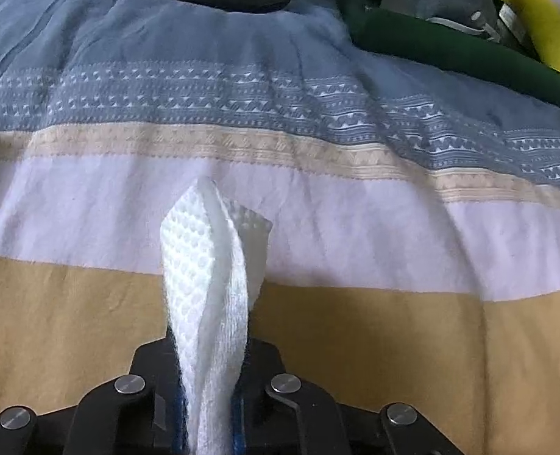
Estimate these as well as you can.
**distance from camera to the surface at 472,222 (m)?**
Approx. 0.172 m.

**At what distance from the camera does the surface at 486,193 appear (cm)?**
Approx. 18.3 cm.

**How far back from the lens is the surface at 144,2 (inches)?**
Approx. 9.3 in.

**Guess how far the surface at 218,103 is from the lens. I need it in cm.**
Approx. 18.1 cm.

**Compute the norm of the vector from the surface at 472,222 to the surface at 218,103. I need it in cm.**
Approx. 14.0 cm.

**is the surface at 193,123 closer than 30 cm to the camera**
Yes.

